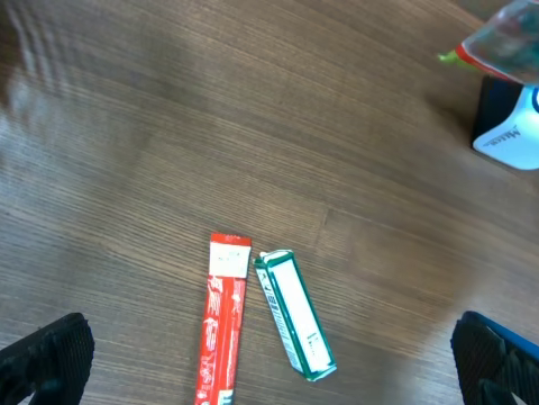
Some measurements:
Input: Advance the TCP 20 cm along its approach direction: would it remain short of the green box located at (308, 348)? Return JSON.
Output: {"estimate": false}
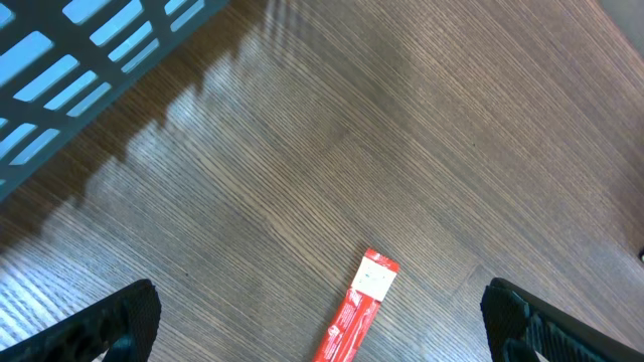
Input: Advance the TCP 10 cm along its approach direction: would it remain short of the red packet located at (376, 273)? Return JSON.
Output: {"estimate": true}
